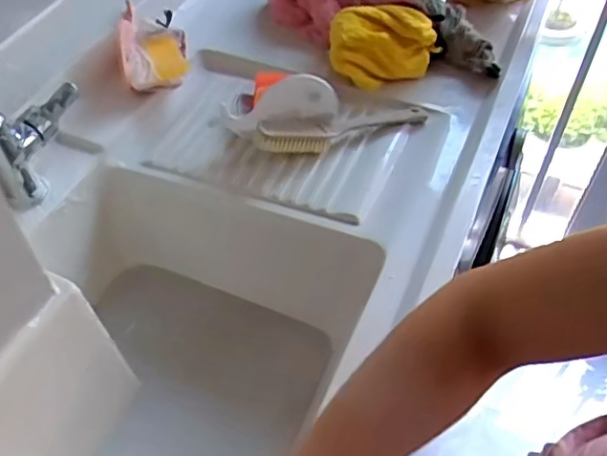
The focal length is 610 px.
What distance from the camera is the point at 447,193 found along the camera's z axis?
72.9 cm

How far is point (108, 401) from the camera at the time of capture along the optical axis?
27.11 inches

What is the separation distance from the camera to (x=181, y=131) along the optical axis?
838 millimetres

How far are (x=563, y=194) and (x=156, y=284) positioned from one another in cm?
115.1

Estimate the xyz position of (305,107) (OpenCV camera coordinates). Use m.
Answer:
(0.002, -0.153, 0.782)

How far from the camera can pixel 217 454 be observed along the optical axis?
0.74 metres

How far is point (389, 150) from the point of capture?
782mm

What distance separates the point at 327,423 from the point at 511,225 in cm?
131.0

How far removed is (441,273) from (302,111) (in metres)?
0.27

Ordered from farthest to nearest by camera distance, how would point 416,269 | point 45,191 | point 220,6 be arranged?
1. point 220,6
2. point 45,191
3. point 416,269

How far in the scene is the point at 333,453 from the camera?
403 mm

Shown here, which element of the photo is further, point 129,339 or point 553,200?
point 553,200

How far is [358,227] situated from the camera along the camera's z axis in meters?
0.70

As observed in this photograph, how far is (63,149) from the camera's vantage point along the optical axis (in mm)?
800

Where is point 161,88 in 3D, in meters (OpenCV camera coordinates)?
(-0.195, -0.191, 0.834)

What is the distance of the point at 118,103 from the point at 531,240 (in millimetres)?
1191

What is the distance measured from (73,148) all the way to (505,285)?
61.6 cm

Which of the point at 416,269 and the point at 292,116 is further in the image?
the point at 292,116

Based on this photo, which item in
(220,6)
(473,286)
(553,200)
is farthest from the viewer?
(553,200)

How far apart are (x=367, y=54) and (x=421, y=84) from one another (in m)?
0.09

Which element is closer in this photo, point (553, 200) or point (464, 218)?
point (464, 218)

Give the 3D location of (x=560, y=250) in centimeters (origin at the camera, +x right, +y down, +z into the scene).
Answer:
(15.3, 1.4, 36.9)

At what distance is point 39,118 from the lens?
0.72 m
